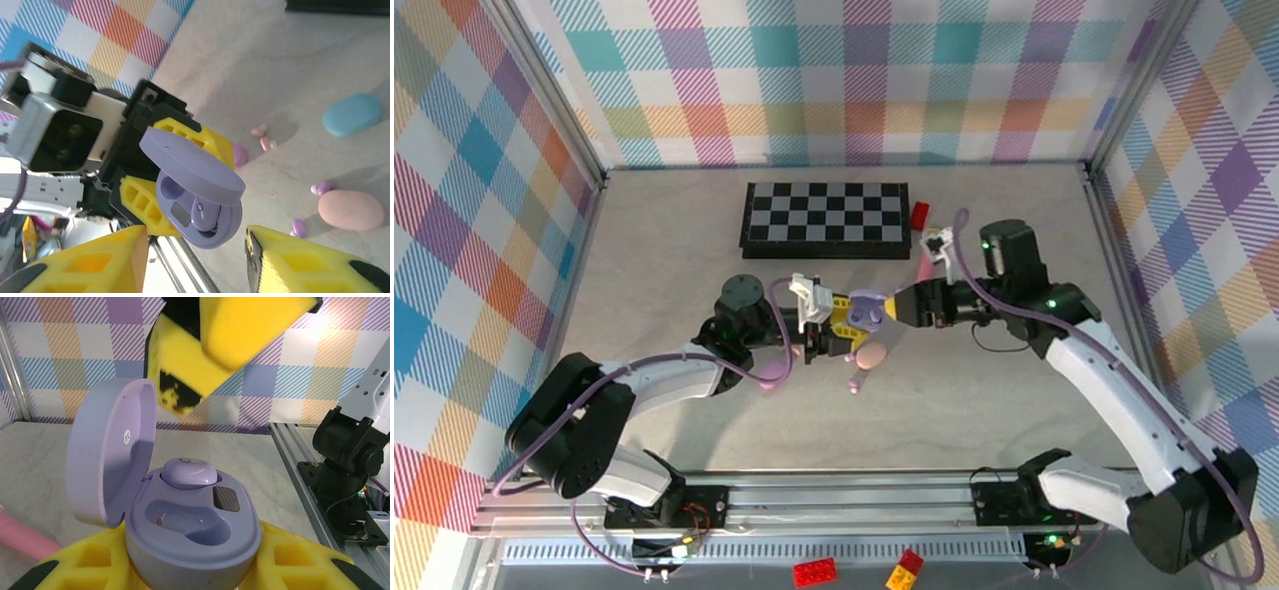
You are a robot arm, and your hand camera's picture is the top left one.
The breadth of the pink oval case at (350, 209) is about four centimetres.
In camera coordinates, the pink oval case at (350, 209) has a depth of twenty-five centimetres.
